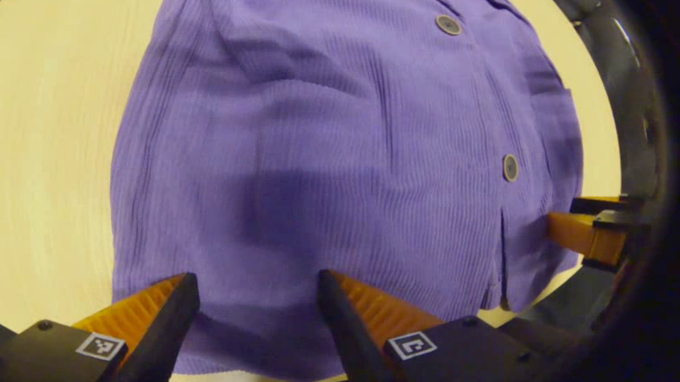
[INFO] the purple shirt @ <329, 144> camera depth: 0.137 m
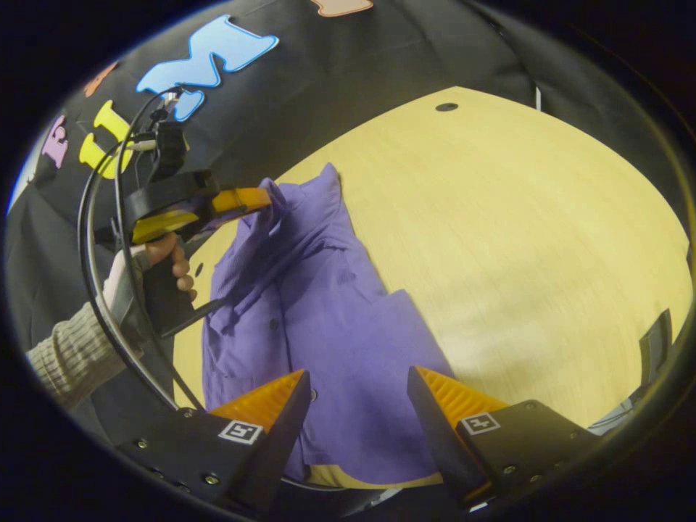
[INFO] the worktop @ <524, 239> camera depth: 0.188 m
